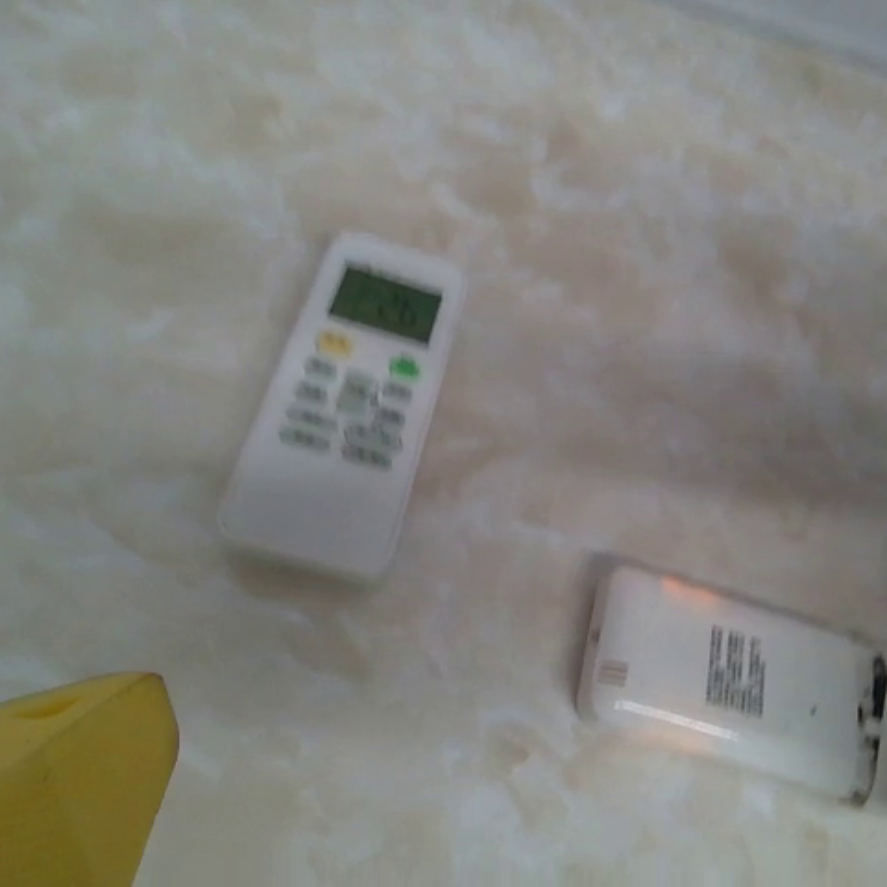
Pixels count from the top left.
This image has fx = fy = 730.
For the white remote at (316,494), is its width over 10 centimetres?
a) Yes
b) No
b

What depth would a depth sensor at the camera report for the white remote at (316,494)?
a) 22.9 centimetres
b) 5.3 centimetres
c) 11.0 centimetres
a

